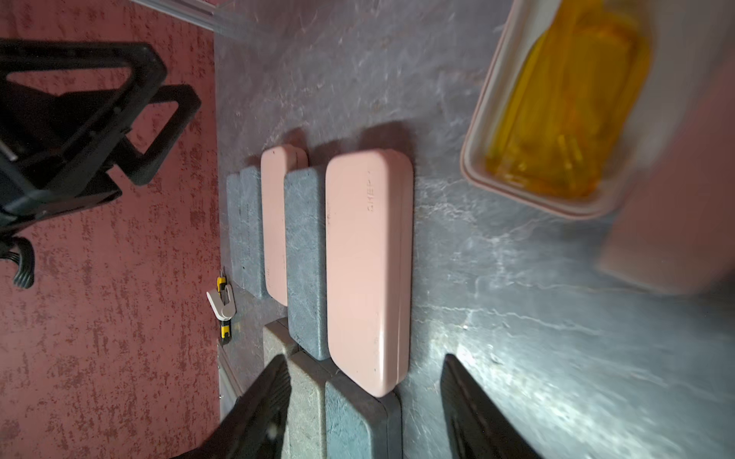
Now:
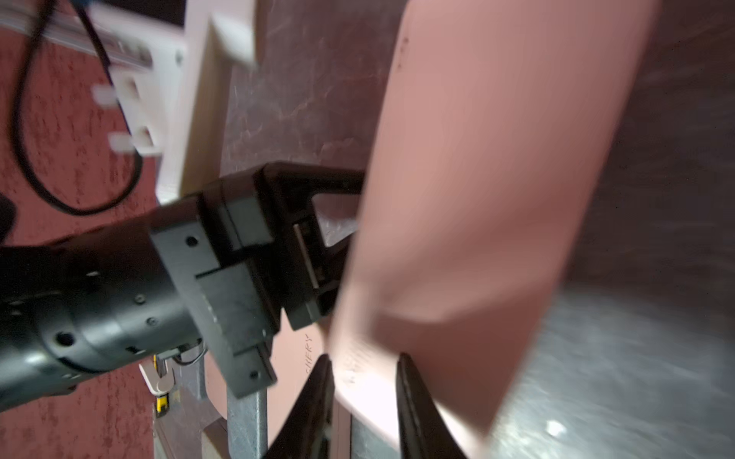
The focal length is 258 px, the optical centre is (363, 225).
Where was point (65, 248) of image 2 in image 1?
moved
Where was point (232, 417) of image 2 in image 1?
[293, 294]
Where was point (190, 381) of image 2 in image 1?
[253, 283]
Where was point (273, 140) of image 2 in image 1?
[330, 21]
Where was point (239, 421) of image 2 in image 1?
[300, 294]
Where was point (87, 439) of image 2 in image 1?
[167, 360]
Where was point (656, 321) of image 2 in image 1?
out of view
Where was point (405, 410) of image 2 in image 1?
on the gripper
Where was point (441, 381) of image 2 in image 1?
moved
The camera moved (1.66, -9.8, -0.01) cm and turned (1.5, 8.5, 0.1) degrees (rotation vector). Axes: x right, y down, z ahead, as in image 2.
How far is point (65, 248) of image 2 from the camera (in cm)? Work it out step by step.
In image 1: it moved, so can't triangulate
Depth by eye ≈ 9.8 cm
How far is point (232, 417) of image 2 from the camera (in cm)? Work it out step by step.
In image 1: (293, 294)
Lens distortion: small, but non-square pixels can throw off triangulation
Depth by eye ≈ 24.3 cm
